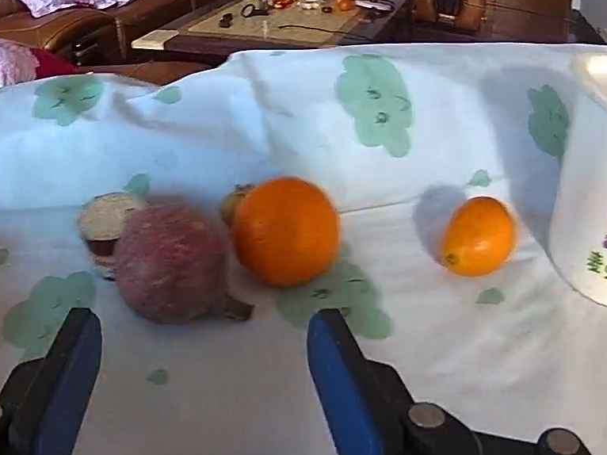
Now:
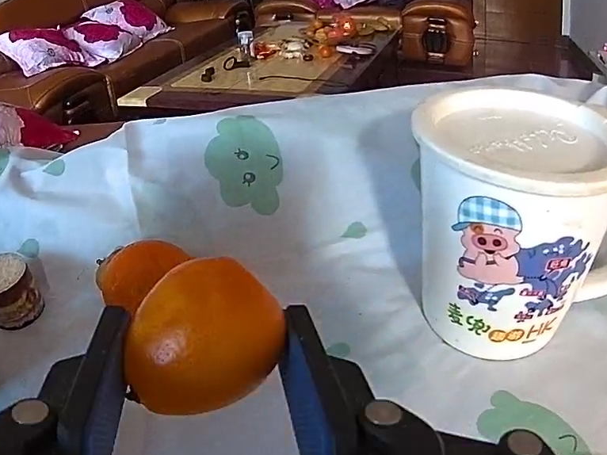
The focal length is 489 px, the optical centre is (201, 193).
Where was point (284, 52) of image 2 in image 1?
[301, 3]
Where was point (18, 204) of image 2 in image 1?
[128, 134]
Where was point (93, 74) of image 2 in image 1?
[103, 16]
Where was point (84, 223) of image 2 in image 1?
[209, 156]
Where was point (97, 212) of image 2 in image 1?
[225, 144]
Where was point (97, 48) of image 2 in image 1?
out of view
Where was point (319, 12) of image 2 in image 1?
out of view
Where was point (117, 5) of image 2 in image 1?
out of view
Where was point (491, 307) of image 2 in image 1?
out of view
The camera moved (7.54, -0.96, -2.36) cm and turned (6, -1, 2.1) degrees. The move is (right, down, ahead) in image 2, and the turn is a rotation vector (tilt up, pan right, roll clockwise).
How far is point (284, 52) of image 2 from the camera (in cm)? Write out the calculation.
Same point in image 1: (301, 3)
Lens distortion: too large to triangulate
Depth by eye ~ 191.6 cm
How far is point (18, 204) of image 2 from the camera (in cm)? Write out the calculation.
Same point in image 1: (128, 134)
Lens distortion: too large to triangulate
Depth by eye ~ 27.7 cm
